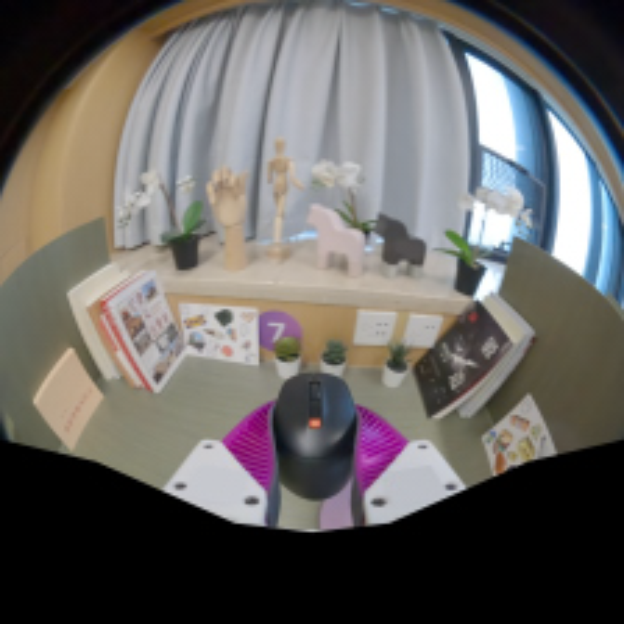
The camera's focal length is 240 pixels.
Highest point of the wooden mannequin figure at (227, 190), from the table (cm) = 43.9
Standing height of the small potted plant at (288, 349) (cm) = 9.3
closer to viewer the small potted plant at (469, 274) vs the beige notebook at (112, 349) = beige notebook
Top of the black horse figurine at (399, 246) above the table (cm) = 35.5
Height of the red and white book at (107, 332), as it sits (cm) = 17.7
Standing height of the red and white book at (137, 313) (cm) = 23.7
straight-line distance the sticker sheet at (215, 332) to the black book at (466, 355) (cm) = 58.7
